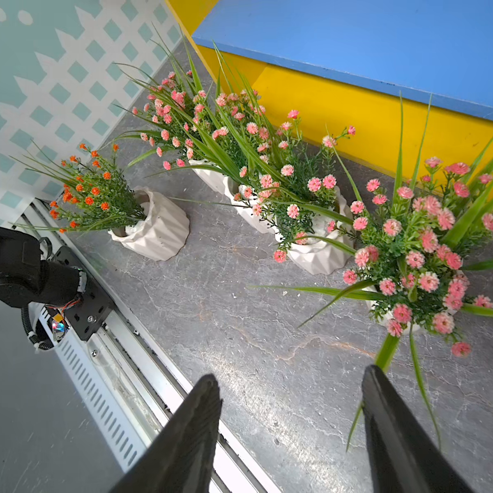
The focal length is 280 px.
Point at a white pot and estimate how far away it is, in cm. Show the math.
Pixel: (155, 237)
Edges: (138, 252), (169, 200)
Size in pixels = sqrt((169 - 138)^2 + (252 - 200)^2) = 61 px
Real size ≈ 8.6 cm
Distance from the camera = focal length * real size / size in pixels = 280 * 8.6 / 61 = 39.5 cm
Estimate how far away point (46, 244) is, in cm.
56.3
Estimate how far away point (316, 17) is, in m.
0.315
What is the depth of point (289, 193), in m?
0.232
